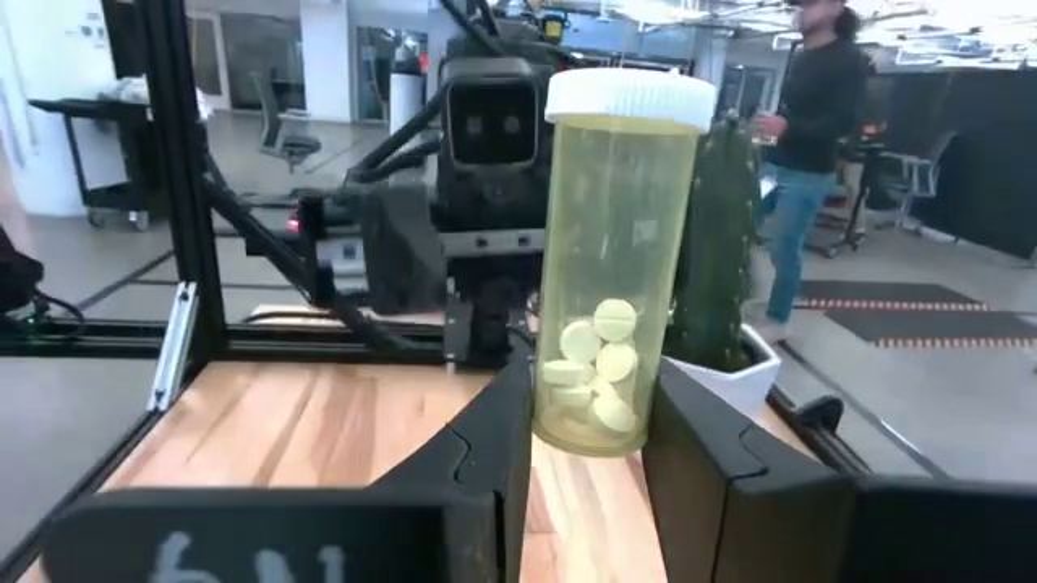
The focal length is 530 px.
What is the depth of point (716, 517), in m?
0.07
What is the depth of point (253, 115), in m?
4.14
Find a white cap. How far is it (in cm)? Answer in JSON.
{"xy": [603, 91], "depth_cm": 8.0}
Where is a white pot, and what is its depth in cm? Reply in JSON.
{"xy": [739, 387], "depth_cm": 49.1}
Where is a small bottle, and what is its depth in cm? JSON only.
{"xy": [627, 114], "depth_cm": 7.9}
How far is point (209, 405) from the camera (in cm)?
59.9
